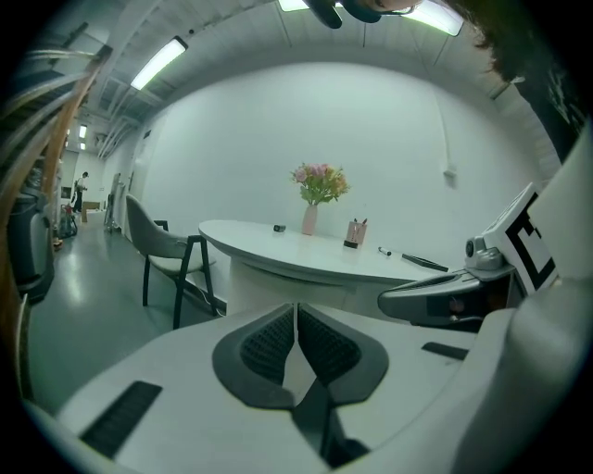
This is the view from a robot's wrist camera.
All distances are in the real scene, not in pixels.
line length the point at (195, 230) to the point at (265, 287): 45.5 inches
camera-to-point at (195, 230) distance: 42.2 inches
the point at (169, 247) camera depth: 22.1 inches
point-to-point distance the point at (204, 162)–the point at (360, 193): 51.0 inches
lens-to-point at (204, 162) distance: 41.0 inches
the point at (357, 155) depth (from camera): 29.2 inches
